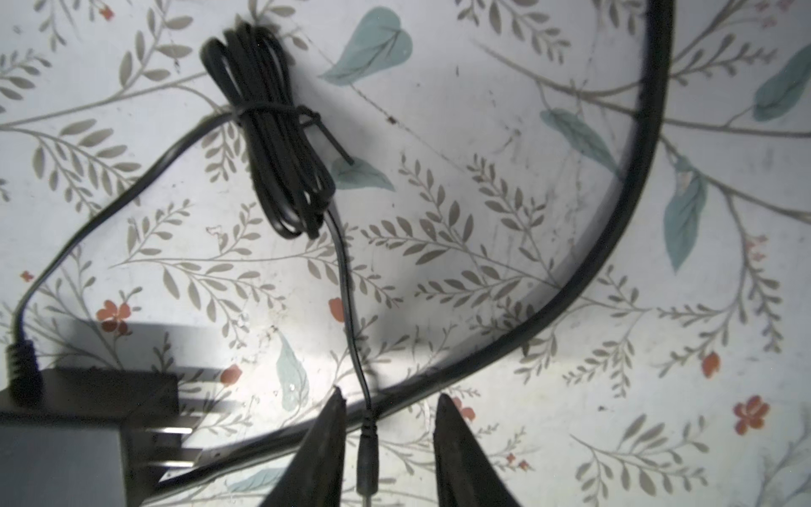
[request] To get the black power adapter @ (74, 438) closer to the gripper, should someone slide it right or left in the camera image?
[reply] right
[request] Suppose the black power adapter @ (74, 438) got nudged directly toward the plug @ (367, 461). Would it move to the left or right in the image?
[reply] right
